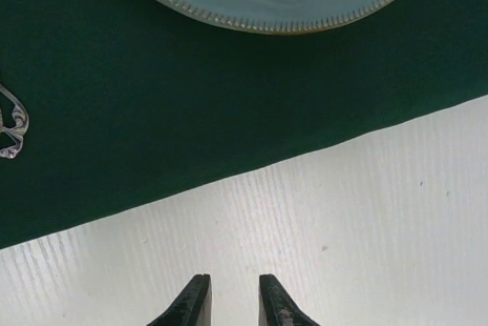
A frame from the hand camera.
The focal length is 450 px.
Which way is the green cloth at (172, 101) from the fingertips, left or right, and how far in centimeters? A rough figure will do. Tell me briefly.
Approximately 3 cm left.
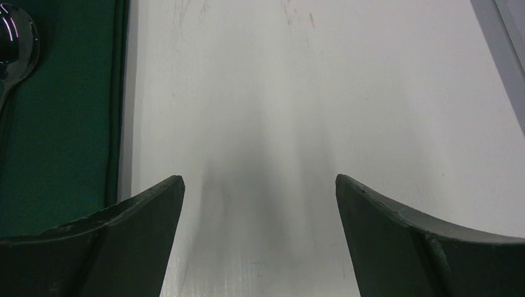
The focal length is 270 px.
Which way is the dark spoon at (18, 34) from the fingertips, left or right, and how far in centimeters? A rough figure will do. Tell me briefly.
Approximately 16 cm left.
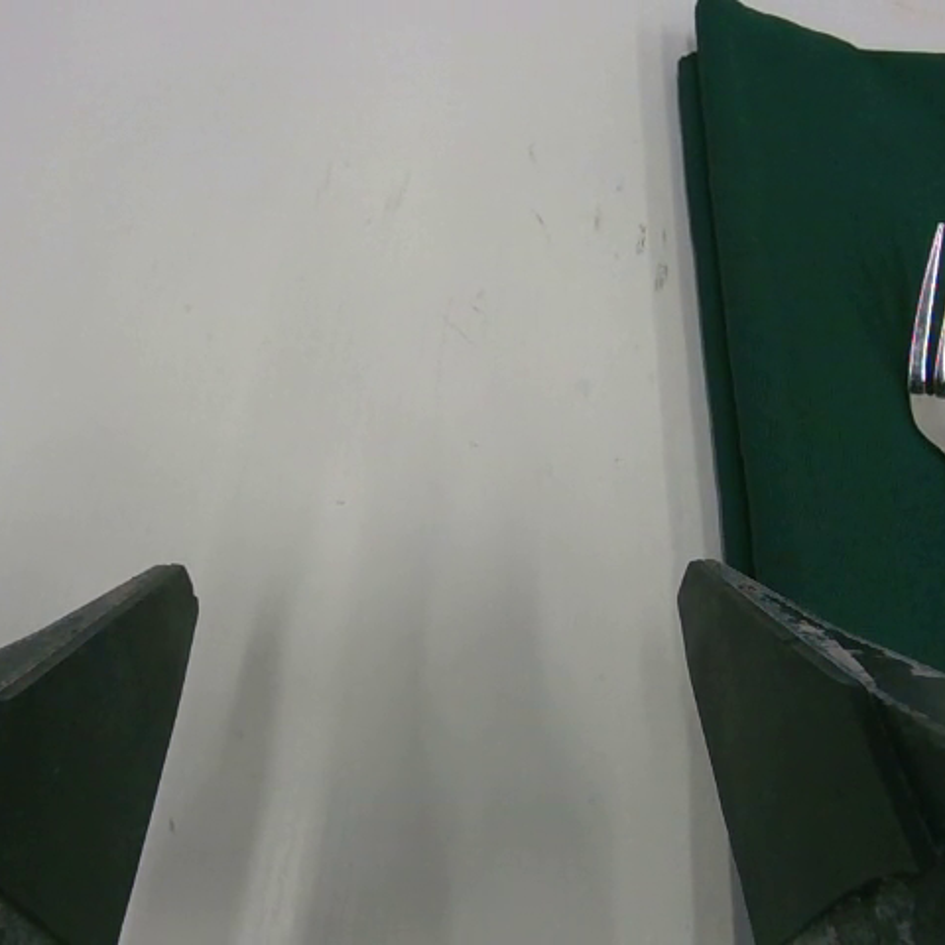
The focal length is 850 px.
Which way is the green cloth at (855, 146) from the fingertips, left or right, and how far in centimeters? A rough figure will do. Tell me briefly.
Approximately 14 cm right.
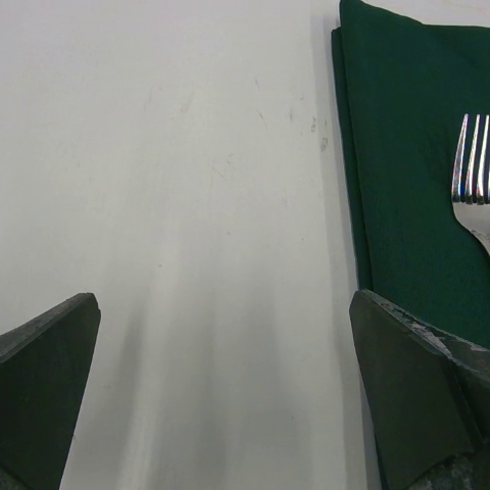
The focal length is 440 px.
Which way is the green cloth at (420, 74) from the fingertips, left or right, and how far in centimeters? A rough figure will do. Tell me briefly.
Approximately 13 cm right.
